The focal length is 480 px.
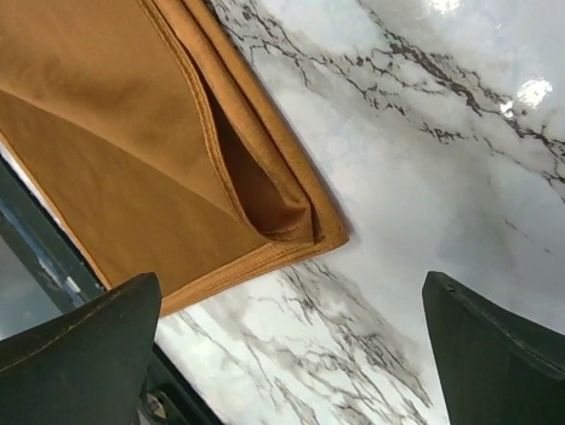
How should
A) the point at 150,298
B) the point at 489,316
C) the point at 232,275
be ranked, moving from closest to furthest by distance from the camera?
1. the point at 489,316
2. the point at 150,298
3. the point at 232,275

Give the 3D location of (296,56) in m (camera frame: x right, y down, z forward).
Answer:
(0.005, -0.050, 0.155)

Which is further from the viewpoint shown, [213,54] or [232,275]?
[232,275]

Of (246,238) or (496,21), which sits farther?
(246,238)

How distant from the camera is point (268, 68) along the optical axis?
0.165 meters

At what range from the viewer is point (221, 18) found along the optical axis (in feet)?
0.551

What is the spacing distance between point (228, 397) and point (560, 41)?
0.296m

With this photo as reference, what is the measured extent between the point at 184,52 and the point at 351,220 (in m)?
0.087

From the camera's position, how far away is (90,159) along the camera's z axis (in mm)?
280

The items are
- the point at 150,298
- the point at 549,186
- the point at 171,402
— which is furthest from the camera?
the point at 171,402

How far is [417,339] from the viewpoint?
0.592ft

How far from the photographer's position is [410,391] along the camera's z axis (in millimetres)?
198

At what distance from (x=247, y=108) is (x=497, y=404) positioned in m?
0.123

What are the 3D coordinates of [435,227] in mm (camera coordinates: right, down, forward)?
(50, 5, 151)

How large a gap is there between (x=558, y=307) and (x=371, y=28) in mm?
98

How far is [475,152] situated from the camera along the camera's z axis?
0.428 ft

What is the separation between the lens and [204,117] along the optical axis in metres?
0.184

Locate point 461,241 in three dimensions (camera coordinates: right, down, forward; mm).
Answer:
(57, 9, 147)

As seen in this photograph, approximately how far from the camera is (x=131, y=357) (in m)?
0.127

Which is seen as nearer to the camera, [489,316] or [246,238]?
[489,316]

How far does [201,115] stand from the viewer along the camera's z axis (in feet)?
0.605

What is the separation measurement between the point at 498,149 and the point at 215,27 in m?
0.102
